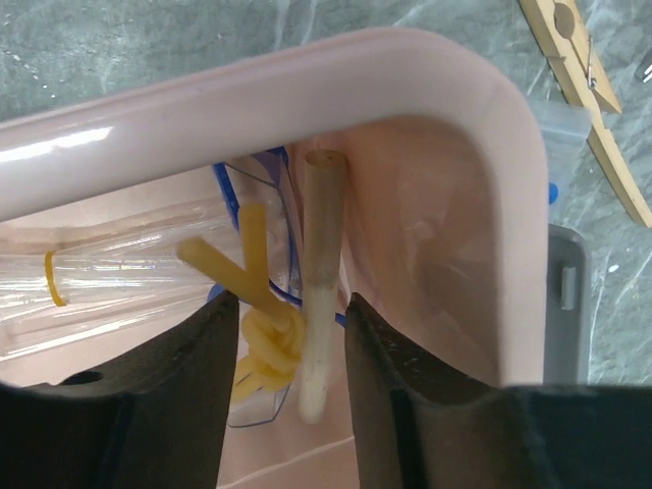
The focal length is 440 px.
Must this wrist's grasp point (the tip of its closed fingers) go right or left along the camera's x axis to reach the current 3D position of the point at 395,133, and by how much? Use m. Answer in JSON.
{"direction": "right", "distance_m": 0.027}

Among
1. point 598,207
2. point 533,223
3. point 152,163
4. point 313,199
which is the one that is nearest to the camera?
point 152,163

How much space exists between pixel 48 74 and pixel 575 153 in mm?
275

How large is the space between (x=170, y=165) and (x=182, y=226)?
0.495ft

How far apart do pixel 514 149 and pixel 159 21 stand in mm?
161

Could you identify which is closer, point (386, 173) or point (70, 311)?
point (386, 173)

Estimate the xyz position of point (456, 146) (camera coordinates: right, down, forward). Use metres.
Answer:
(0.023, -0.018, 0.080)

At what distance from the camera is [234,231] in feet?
0.700

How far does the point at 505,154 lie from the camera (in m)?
0.077

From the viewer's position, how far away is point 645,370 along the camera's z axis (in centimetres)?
36.8

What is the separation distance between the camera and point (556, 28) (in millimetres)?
219

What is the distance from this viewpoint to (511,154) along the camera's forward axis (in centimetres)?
7.7

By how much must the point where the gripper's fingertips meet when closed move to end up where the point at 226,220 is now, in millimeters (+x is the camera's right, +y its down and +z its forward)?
(-37, -30, 62)

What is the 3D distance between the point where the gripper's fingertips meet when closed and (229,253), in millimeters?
77

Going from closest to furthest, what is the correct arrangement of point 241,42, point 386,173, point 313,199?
1. point 386,173
2. point 313,199
3. point 241,42

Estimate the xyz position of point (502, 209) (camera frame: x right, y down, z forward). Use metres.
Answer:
(0.032, -0.006, 0.081)

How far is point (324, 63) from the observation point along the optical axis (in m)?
0.063

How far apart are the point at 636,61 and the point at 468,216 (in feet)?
0.781

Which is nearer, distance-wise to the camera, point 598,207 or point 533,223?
point 533,223

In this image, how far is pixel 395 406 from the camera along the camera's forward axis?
0.062 m

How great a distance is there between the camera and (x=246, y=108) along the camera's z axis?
0.061 m

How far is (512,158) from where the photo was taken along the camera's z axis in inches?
3.05

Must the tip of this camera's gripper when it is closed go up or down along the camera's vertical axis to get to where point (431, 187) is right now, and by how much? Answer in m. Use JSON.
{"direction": "up", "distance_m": 0.031}

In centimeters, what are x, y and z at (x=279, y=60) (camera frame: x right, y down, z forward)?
(-0.7, -2.6, 6.2)

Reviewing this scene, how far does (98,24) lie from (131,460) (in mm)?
175

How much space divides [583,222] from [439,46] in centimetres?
26.6
